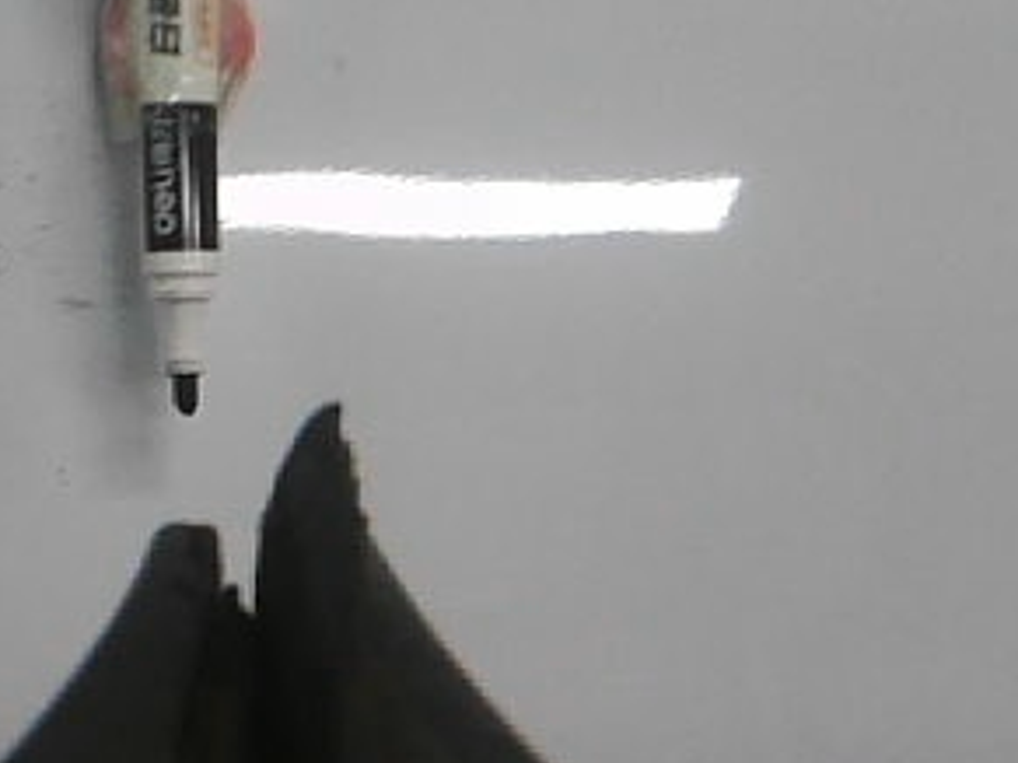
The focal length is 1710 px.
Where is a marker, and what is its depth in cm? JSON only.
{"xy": [169, 19], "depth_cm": 31.5}
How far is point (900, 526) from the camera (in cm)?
35.1
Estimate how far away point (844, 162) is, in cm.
35.3
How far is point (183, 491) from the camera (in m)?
0.336
